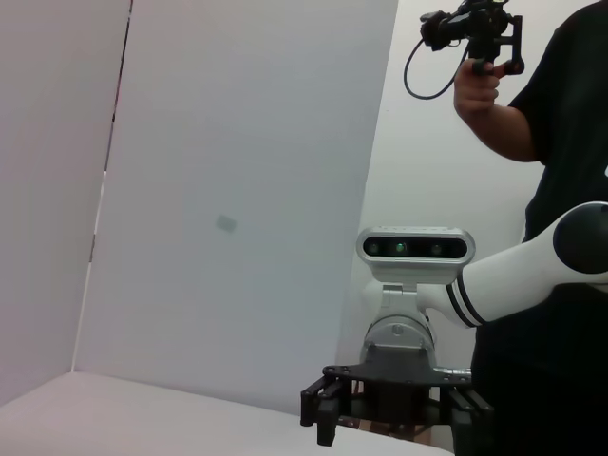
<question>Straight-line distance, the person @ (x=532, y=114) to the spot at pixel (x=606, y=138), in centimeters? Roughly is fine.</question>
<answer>Straight line: 16 cm.</answer>
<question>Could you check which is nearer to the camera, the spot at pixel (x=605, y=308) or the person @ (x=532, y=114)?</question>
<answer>The spot at pixel (x=605, y=308).</answer>
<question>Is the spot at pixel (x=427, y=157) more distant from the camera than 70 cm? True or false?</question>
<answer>True</answer>
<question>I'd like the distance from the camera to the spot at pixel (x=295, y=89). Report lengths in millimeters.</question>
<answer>About 901 mm from the camera.</answer>
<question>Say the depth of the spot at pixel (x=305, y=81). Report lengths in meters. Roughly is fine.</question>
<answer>Roughly 0.90 m from the viewpoint.</answer>
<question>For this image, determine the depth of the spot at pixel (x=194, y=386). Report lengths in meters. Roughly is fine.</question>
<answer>Roughly 0.93 m.</answer>
